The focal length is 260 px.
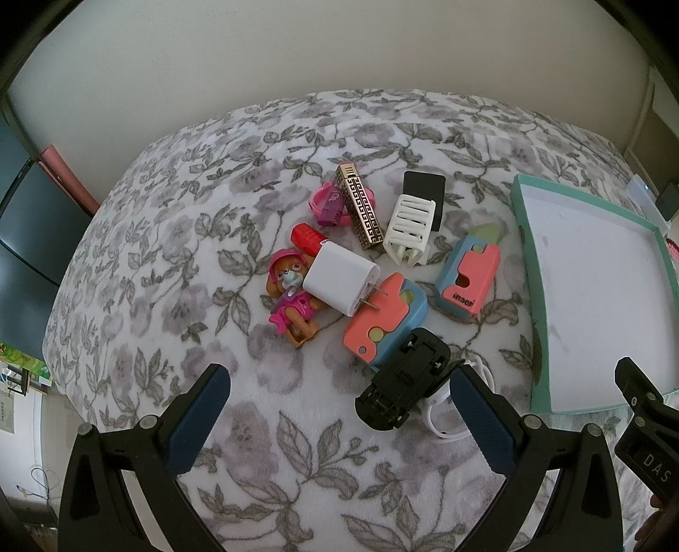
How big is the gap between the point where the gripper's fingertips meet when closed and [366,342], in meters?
0.049

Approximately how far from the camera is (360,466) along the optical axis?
15.6cm

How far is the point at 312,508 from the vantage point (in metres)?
0.144

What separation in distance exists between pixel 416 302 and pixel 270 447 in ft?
0.516

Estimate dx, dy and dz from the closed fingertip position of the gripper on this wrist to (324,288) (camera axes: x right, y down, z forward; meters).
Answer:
(-0.009, -0.037, 0.052)

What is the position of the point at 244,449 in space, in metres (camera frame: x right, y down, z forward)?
(-0.075, 0.127, 0.172)

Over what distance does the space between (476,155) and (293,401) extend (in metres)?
0.337

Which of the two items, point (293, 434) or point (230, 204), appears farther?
point (230, 204)

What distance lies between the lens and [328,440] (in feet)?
0.552

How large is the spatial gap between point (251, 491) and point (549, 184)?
1.330 ft

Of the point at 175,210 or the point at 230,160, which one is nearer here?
the point at 175,210

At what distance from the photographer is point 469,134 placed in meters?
0.263

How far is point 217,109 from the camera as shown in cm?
48.3

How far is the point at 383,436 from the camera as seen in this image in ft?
0.534

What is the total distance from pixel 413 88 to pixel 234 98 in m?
0.404

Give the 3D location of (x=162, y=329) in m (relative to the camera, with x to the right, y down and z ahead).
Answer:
(-0.192, 0.041, 0.237)

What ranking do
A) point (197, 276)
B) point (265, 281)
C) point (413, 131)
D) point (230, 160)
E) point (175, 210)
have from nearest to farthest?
1. point (265, 281)
2. point (197, 276)
3. point (413, 131)
4. point (175, 210)
5. point (230, 160)

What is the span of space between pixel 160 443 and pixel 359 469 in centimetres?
14.6

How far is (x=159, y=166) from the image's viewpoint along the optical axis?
0.433 metres

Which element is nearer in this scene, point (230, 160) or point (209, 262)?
point (209, 262)

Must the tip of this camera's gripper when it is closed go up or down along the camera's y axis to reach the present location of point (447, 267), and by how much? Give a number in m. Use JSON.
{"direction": "up", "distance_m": 0.054}

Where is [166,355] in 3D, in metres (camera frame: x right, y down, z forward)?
(-0.178, 0.066, 0.223)

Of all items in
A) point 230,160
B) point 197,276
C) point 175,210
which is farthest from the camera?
point 230,160

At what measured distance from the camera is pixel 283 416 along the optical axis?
0.594ft

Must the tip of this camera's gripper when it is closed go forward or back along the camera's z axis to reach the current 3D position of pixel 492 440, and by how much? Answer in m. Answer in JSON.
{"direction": "back", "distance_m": 0.065}

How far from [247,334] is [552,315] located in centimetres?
26.8

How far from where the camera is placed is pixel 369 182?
0.875 ft
